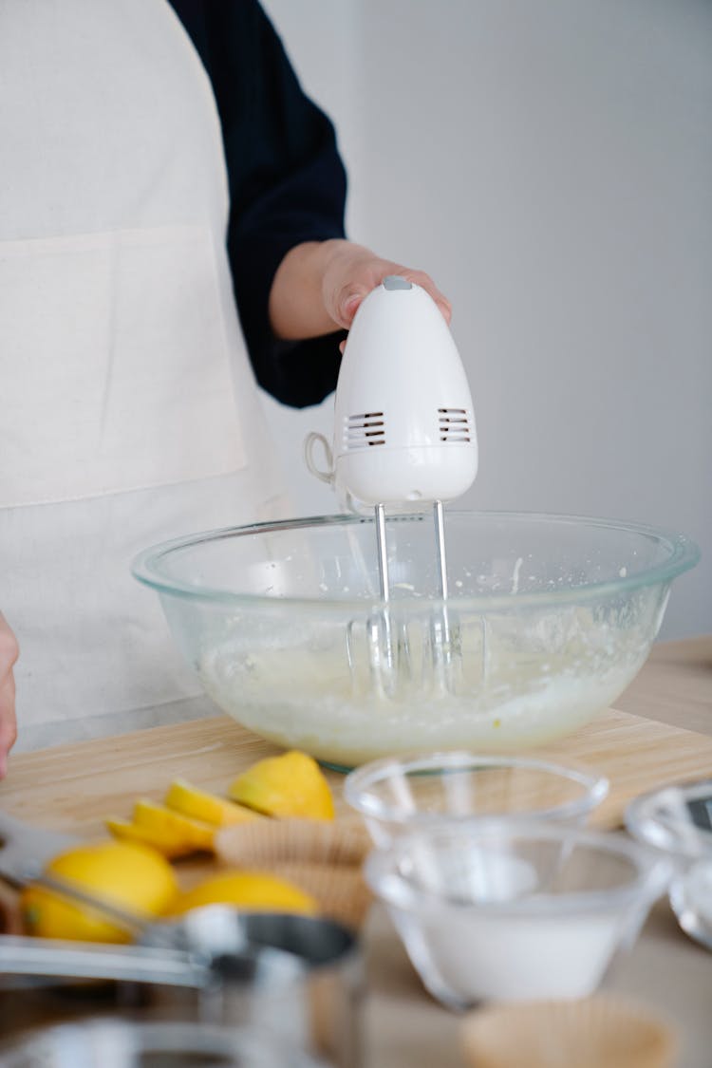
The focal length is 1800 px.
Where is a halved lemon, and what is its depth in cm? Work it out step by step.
Location: (247, 894)
Opposite edges: (179, 894), (315, 899)
Apparent size = √((315 - 179)² + (899 - 894)²) = 136 px
Real size ≈ 5.2 cm
Distance from the camera = focal length · real size / apparent size = 1800 · 5.2 / 136 = 68.8 cm
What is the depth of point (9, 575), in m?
1.273
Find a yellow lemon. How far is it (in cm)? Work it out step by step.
Location: (103, 882)
Opposite edges: (23, 915), (171, 868)
Apparent size = √((171 - 23)² + (915 - 868)²) = 155 px
Real size ≈ 6.1 cm
Distance from the camera = focal length · real size / apparent size = 1800 · 6.1 / 155 = 70.8 cm
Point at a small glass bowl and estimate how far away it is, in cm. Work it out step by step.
Location: (515, 907)
Opposite edges: (388, 908), (664, 890)
Apparent size = √((664 - 388)² + (908 - 890)²) = 277 px
Real size ≈ 10.4 cm
Distance from the camera = focal length · real size / apparent size = 1800 · 10.4 / 277 = 67.6 cm
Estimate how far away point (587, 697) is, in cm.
94.1
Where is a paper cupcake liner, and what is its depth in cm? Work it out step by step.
Location: (292, 843)
Opposite edges: (215, 843), (370, 843)
Apparent size = 370 - 215 = 155 px
Real size ≈ 6.7 cm
Distance from the camera = focal length · real size / apparent size = 1800 · 6.7 / 155 = 77.8 cm
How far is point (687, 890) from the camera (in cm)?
72.8
